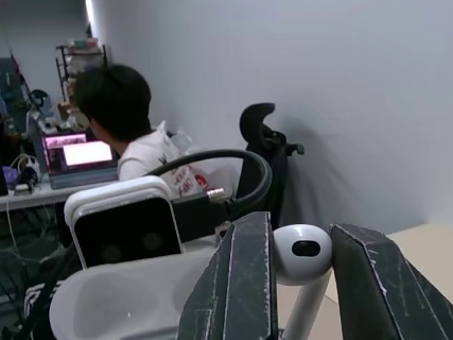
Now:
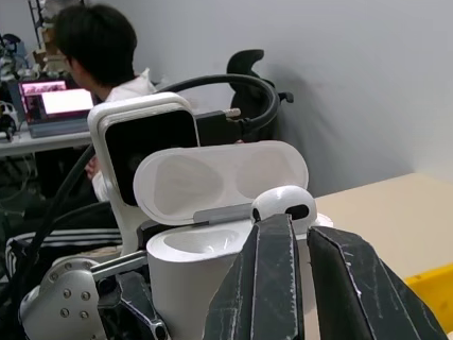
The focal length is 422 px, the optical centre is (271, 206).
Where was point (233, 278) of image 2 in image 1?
on the gripper
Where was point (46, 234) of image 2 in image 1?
moved
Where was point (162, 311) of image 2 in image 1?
out of view
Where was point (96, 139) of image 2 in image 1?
moved
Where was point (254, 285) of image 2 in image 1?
on the gripper
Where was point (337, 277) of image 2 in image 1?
on the gripper
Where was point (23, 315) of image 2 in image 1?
out of view
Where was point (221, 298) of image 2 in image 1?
on the gripper
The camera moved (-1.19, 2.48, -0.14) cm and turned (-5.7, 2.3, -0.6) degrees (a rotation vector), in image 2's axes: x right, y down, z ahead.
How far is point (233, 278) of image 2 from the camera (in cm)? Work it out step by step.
Match in image 1: it moves with the camera, so can't triangulate
Depth ~ 7.0 cm
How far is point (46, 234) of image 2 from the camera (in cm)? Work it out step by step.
Match in image 1: it moved, so can't triangulate
Depth ~ 23.8 cm
